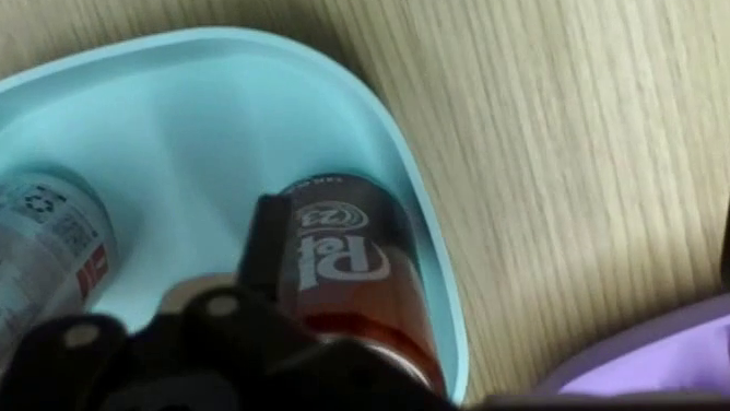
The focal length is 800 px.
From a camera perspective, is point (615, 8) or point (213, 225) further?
point (213, 225)

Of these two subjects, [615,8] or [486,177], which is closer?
[615,8]

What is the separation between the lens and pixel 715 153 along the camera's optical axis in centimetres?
28.9

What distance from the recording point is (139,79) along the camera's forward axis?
27.8 cm

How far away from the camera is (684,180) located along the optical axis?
293mm

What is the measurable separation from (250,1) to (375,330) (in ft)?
0.423

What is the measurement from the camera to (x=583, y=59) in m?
0.277

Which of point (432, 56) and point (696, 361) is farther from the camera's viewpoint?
point (696, 361)

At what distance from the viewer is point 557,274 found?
0.310 metres

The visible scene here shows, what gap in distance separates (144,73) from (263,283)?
17.1 cm

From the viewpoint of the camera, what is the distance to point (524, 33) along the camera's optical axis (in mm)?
273

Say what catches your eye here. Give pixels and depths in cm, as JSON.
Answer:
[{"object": "red can", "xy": [358, 268], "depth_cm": 22.8}, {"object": "blue plate", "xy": [191, 75], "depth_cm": 27.6}]

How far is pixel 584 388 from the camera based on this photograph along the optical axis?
313 millimetres

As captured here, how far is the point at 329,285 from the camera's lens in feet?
0.716

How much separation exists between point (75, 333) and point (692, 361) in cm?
26.9

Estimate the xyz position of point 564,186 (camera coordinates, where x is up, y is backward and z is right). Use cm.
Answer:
(0.7, -29.6, 7.3)

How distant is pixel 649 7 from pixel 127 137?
0.617ft

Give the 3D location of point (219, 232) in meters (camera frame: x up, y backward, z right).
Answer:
(-0.010, -0.302, -0.055)
